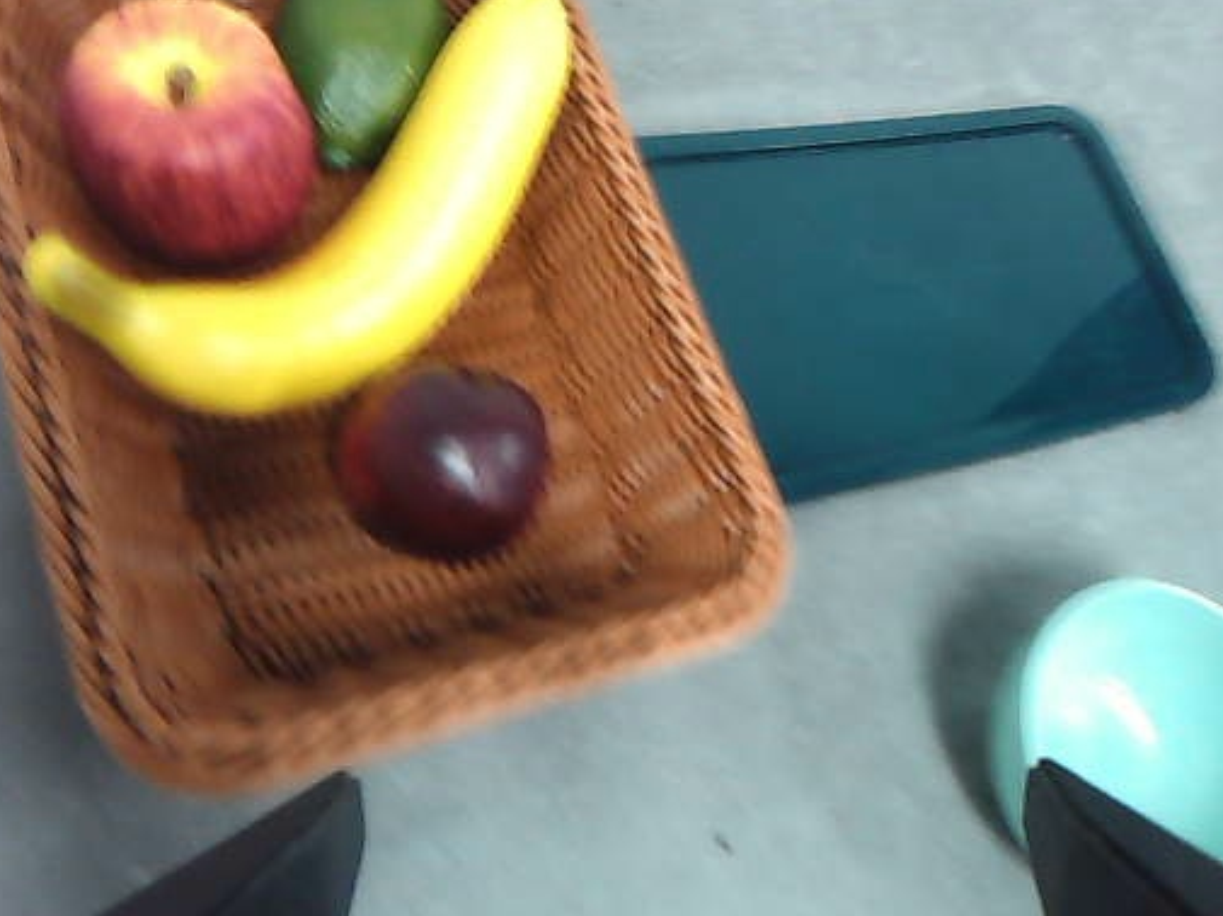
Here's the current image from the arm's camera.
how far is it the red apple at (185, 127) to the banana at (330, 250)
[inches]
2.0 in
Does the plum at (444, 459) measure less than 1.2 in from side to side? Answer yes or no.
no
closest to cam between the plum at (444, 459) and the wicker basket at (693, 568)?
the plum
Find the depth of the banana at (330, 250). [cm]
34.0 cm
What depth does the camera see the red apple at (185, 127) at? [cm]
30.9 cm
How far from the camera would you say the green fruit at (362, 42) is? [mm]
355 mm
